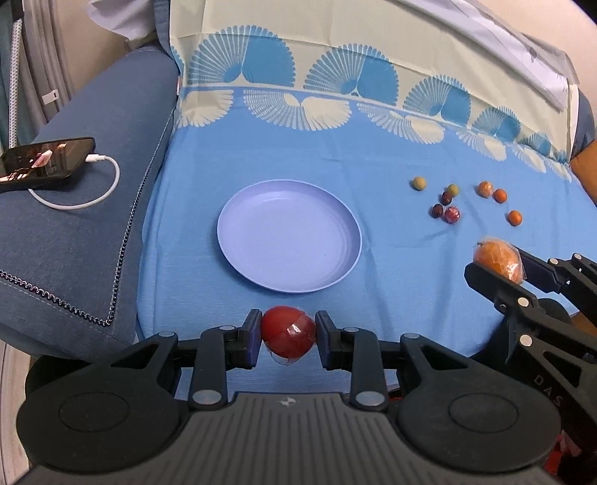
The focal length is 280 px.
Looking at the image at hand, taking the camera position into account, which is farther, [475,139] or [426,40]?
[475,139]

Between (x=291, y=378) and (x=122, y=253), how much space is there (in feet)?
0.813

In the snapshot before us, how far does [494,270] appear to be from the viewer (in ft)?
0.454

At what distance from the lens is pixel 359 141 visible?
58.0cm

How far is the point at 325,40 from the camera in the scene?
21.57 inches

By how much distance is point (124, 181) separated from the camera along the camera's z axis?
31.4 cm

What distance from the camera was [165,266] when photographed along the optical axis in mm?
340

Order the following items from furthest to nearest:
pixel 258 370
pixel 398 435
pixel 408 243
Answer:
pixel 408 243
pixel 258 370
pixel 398 435

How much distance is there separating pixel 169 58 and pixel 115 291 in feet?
1.852

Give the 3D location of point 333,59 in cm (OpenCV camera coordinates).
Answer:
(10.8, -48.7, 58.6)

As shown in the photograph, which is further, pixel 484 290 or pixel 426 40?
pixel 426 40

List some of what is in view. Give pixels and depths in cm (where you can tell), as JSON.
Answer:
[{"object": "blue sofa armrest", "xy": [82, 231], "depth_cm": 22.2}, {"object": "lavender plate", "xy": [289, 235], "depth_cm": 39.6}, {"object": "red tomato-like fruit", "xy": [285, 334], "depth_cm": 13.4}, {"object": "phone", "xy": [44, 158]}]

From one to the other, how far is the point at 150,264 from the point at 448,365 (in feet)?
1.143

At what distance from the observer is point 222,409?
0.057 m

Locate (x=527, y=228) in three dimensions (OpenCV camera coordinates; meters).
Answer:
(0.583, -0.052, 0.500)

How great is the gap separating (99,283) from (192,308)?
11.7 centimetres

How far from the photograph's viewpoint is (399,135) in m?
0.623

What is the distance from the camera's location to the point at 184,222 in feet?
1.279
